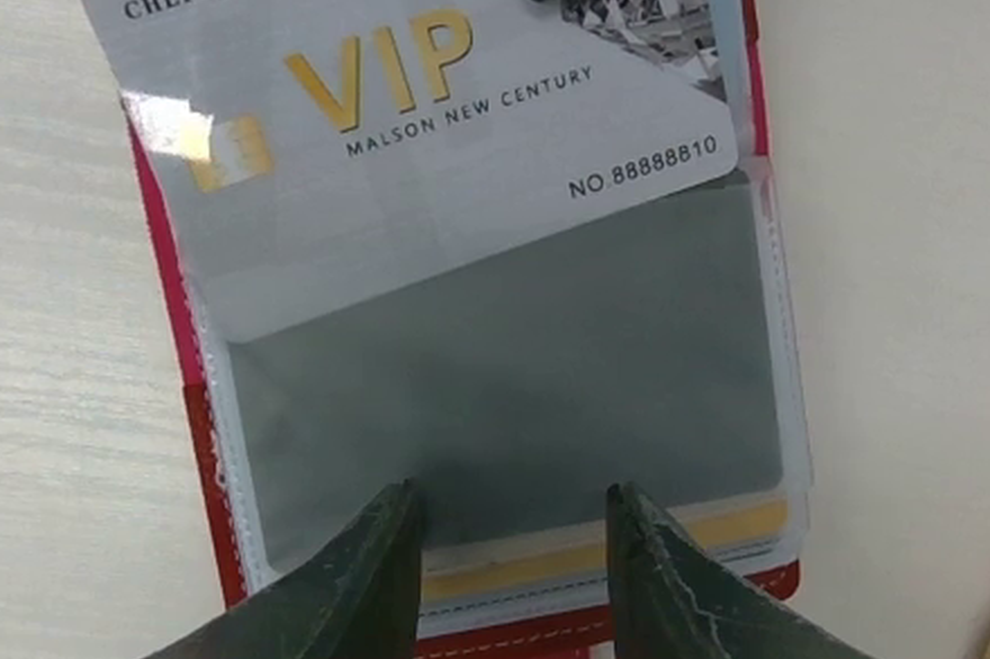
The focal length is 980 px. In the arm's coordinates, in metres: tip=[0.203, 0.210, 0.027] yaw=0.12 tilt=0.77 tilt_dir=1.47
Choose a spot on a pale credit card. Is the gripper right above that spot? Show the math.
Pale credit card: at (397, 118)
Going straight down, the gripper lands at: (505, 492)
Gap right in the image ≈ -0.015 m
Gap up in the image ≈ 0.056 m
Image right, in the arm's axes = (cos(yaw), sin(yaw)) = (cos(0.12), sin(0.12)) = (0.993, 0.120)
Image up, in the arm's axes = (-sin(yaw), cos(yaw)) = (-0.120, 0.993)
Move = gap right × image right + gap up × image up = -0.015 × (0.993, 0.120) + 0.056 × (-0.120, 0.993) = (-0.022, 0.054) m
New position = tip + move = (0.203, 0.210) + (-0.022, 0.054) = (0.181, 0.264) m
Length of the move = √((-0.022)² + 0.054²) = 0.058 m
Lined up (within 0.02 m)? 0.058 ≥ 0.02, so no
